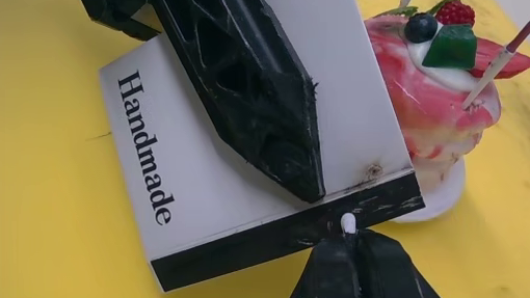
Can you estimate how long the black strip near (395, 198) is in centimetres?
8.6cm.
